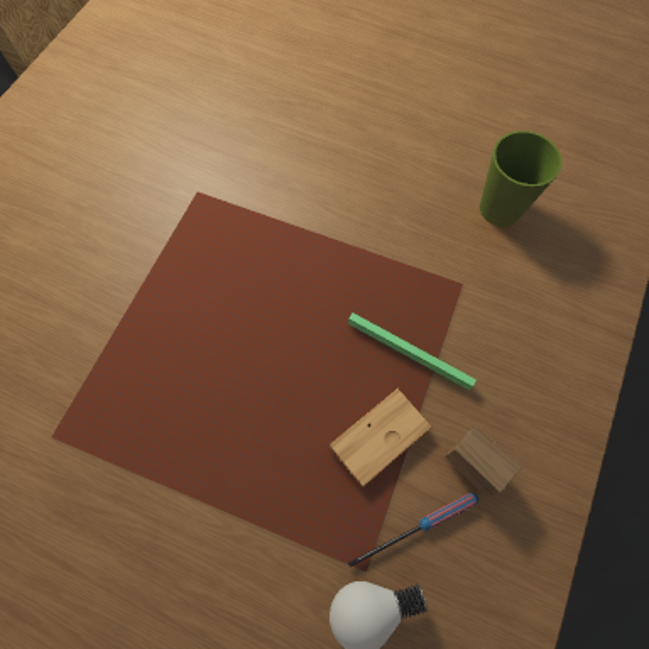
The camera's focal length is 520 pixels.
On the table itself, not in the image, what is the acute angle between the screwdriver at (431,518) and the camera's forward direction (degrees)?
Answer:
66
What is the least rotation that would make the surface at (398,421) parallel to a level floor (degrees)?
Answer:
1
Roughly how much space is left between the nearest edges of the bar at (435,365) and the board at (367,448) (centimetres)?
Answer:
4.4
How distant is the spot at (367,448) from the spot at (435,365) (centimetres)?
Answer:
12.1
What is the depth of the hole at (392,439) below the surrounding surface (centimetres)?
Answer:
0.3
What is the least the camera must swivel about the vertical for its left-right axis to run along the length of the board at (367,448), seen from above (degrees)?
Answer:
39
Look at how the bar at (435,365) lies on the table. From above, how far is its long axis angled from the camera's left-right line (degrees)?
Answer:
31
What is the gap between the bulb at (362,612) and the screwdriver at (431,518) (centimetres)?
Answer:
1.7
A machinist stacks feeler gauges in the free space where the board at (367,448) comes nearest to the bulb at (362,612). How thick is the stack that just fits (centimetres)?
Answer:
8.8
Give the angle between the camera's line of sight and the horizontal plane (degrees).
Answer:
68
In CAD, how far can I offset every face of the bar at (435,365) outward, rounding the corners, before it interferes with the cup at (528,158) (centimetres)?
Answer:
20.6
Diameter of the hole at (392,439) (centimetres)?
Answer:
1.7
